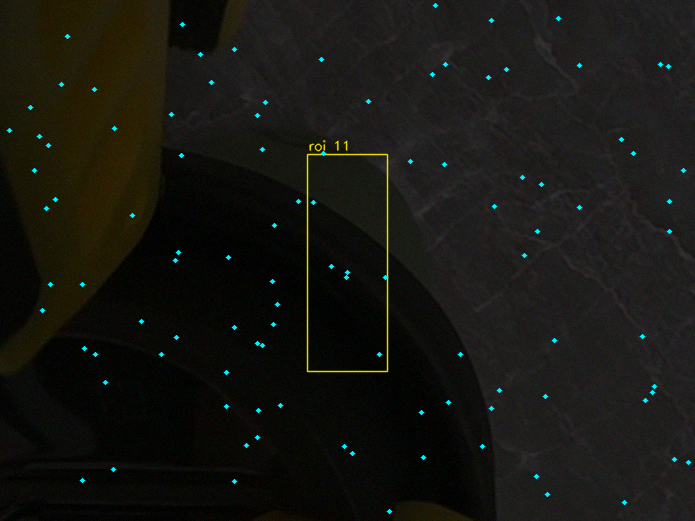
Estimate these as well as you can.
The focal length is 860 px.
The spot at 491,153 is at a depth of 19.1 cm.
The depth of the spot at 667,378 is 20.0 cm.
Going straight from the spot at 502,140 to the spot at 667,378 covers 6.9 cm.
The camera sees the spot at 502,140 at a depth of 19.0 cm.
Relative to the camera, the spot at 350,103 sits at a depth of 19.3 cm.
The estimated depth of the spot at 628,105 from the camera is 18.4 cm.
